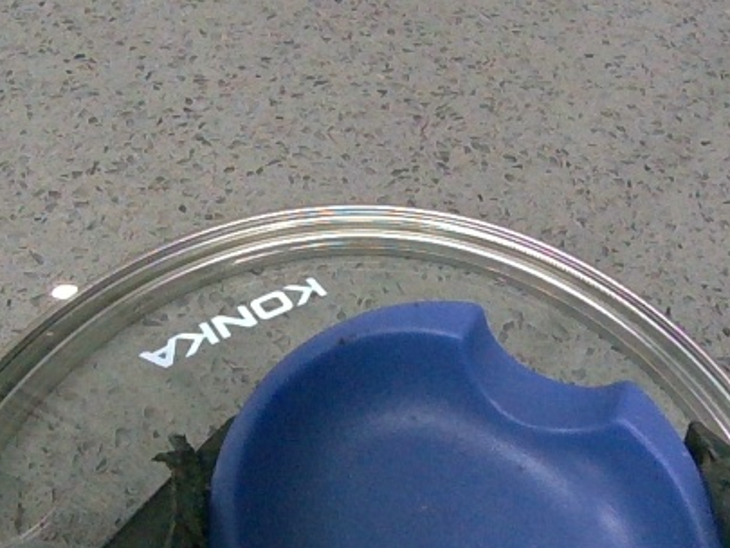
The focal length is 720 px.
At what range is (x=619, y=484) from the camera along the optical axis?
0.268ft

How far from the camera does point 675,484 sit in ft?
0.257

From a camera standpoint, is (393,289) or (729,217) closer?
(393,289)

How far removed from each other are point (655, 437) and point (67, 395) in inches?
4.03

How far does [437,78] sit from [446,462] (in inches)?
5.60

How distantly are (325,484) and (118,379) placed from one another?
69 millimetres

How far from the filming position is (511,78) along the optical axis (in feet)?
0.683

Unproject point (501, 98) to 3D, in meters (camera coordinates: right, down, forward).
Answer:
(0.038, -0.049, 0.203)

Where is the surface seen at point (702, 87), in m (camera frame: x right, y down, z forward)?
(0.103, -0.057, 0.218)

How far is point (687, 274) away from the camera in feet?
0.561

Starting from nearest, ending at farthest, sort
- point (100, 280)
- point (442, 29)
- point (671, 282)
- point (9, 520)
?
point (9, 520) < point (100, 280) < point (671, 282) < point (442, 29)

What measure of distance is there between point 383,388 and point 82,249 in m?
0.095

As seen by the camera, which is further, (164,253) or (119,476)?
(164,253)

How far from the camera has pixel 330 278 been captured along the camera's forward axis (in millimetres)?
155

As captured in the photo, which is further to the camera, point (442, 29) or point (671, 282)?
point (442, 29)

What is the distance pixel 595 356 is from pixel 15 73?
0.157 meters

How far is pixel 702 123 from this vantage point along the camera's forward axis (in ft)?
0.681

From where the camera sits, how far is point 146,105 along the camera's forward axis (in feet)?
0.604

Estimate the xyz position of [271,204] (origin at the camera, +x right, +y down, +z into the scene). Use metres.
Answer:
(-0.021, -0.016, 0.168)

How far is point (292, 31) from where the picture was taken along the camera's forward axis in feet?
0.686

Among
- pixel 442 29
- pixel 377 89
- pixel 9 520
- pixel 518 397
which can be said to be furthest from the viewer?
pixel 442 29

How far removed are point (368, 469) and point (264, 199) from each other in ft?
0.321

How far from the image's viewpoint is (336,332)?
0.085m
